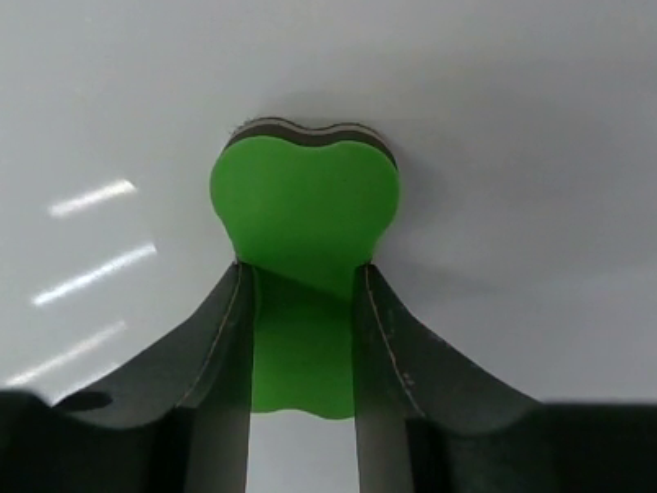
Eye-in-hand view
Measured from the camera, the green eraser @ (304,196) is 14 centimetres away.
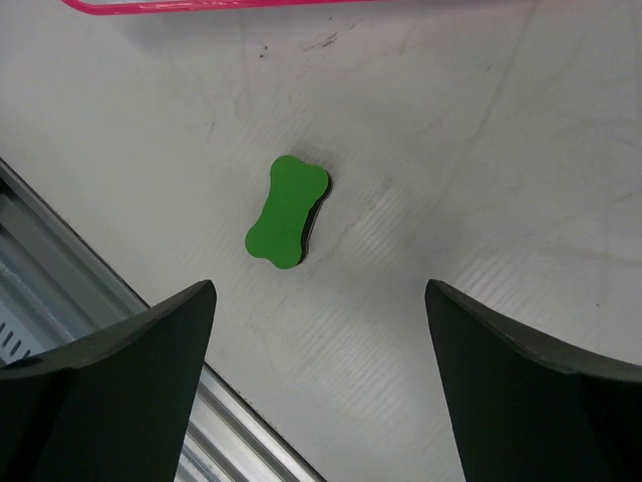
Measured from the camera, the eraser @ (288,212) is 26 centimetres away.
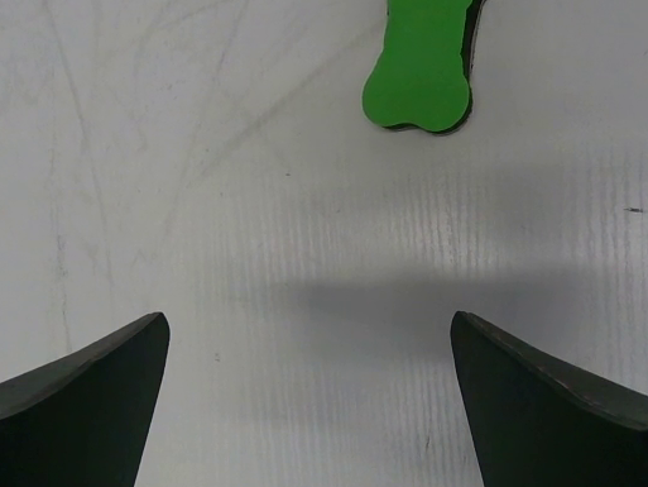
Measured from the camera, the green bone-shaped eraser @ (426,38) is 19 centimetres away.
